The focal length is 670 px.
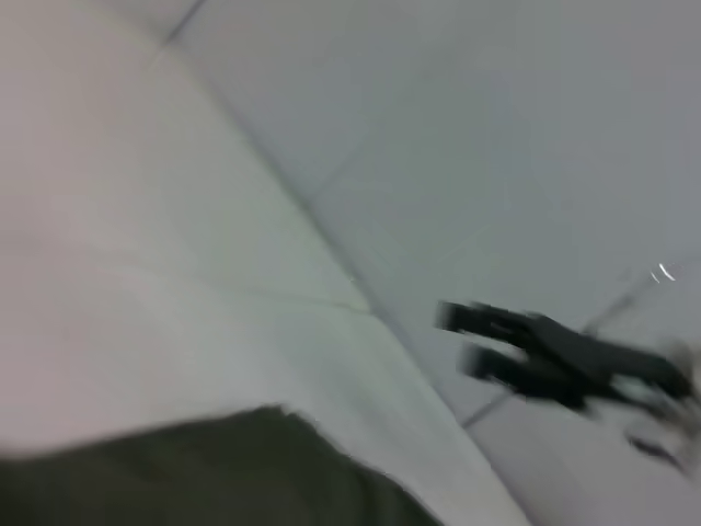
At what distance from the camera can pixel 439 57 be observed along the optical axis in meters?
0.872

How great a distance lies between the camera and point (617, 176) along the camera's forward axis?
762 mm

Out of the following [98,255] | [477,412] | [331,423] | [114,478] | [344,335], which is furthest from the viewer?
[477,412]

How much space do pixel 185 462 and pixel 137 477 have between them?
0.036m

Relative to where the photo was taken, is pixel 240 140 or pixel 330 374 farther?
pixel 240 140

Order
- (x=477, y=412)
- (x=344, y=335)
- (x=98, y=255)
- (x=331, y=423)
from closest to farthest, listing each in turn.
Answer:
(x=98, y=255)
(x=331, y=423)
(x=344, y=335)
(x=477, y=412)

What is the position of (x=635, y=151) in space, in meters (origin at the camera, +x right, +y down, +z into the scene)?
(0.328, -0.129, 0.756)

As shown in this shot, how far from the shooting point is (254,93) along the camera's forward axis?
100.0 centimetres

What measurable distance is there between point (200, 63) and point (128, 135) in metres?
0.442

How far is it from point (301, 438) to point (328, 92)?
0.609 m

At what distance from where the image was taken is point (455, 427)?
30.32 inches

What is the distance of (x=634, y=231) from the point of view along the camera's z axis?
749 mm

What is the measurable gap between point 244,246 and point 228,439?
10.33 inches

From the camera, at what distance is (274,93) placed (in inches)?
38.77

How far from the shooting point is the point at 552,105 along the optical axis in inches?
31.57

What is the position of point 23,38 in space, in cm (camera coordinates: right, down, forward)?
(-26.6, -19.0, 56.2)

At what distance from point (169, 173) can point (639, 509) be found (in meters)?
0.599

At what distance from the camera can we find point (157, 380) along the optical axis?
0.379 metres

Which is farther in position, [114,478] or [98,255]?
[98,255]

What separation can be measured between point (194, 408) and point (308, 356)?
190 millimetres

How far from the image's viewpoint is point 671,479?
71.3 centimetres

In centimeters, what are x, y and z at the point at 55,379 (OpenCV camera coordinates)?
(-13.6, 5.4, 31.9)

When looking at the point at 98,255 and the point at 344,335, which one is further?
the point at 344,335
